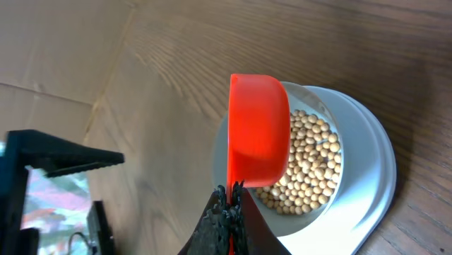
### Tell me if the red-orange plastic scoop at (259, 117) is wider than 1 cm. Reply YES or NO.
YES

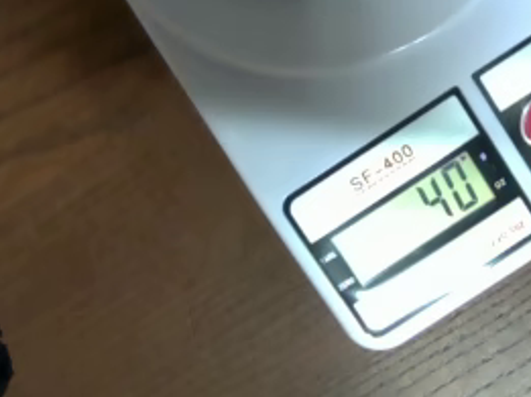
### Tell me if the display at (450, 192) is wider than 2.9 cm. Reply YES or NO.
NO

